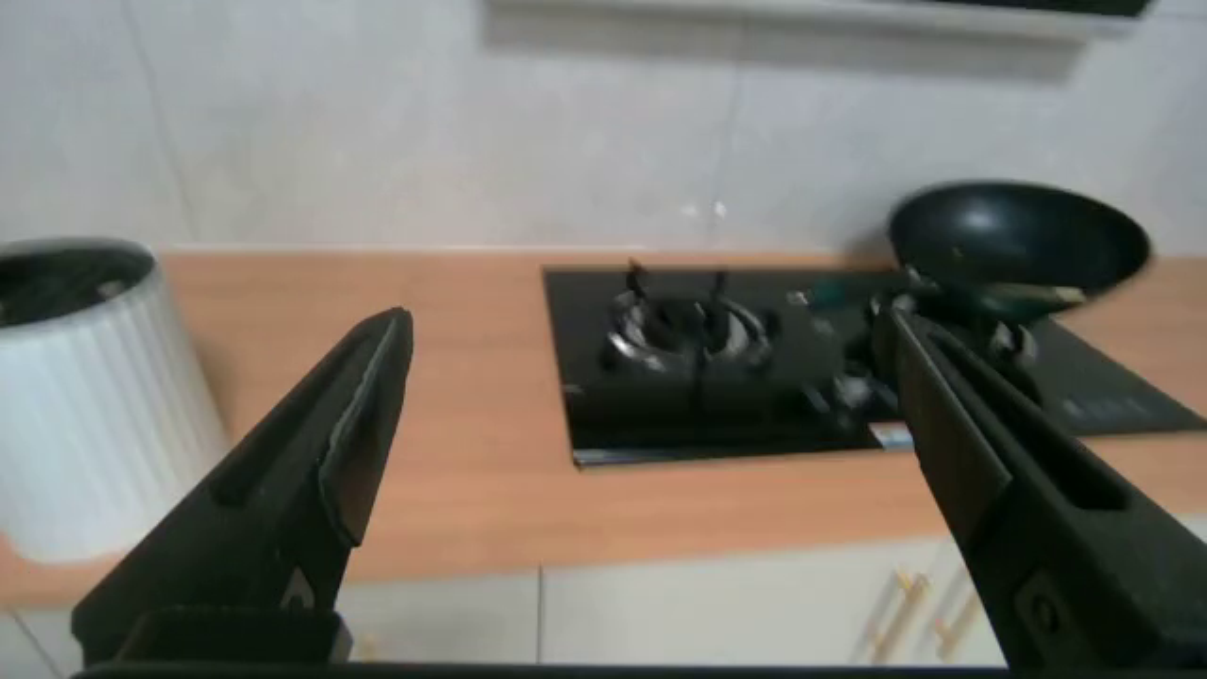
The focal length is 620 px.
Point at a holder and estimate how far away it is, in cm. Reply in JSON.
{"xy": [85, 404], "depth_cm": 39.9}
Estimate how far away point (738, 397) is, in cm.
67.7
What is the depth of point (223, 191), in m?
0.858
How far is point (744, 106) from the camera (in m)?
0.891
